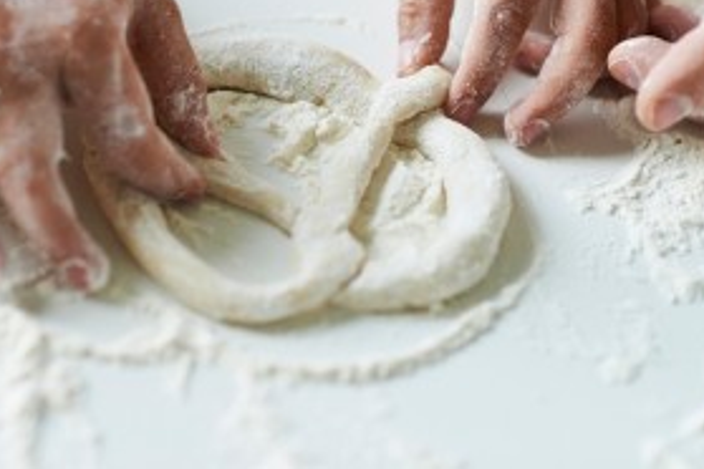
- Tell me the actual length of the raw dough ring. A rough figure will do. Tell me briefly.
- Looks like 0.12 metres.
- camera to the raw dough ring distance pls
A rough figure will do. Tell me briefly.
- 0.63 metres or so.
